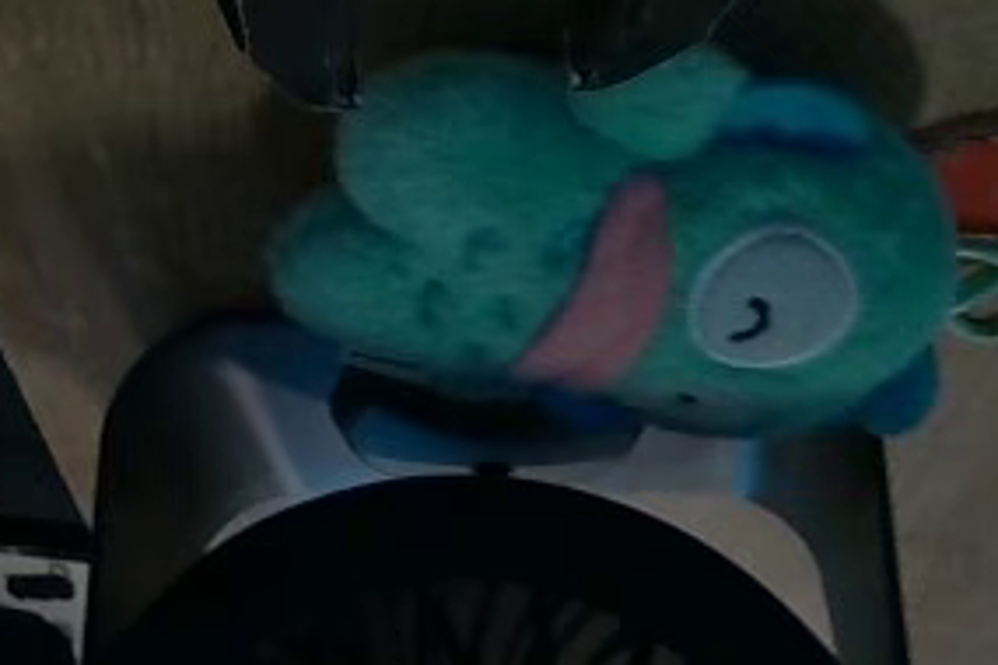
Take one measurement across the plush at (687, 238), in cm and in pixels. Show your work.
Physical size ≈ 9.0 cm
Edge pixels: (339, 181), (954, 282)
Size in the image = √((954 − 339)² + (282 − 181)²) = 623 px
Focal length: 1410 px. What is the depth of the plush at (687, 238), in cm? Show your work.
Depth = focal length × physical size / size in the image = 1410 × 9.0 / 623 = 20.4 cm
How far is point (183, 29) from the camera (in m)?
0.213
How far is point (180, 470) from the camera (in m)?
0.270
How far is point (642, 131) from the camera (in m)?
0.188
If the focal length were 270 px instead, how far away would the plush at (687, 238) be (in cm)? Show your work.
Depth = focal length × physical size / size in the image = 270 × 9.0 / 623 = 3.9 cm
